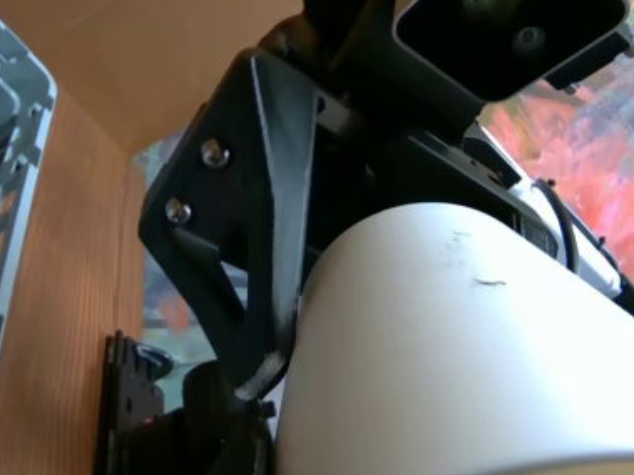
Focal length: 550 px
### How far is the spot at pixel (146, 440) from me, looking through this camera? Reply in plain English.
The camera is 45.1 cm from the spot at pixel (146, 440).

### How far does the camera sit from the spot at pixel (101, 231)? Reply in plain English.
The camera is 68.4 cm from the spot at pixel (101, 231).

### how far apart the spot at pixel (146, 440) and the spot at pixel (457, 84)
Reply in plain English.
approx 40.9 cm

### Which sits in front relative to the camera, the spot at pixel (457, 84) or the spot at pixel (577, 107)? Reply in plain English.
The spot at pixel (457, 84) is nearer.

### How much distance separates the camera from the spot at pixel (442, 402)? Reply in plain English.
5.7 cm from the camera.

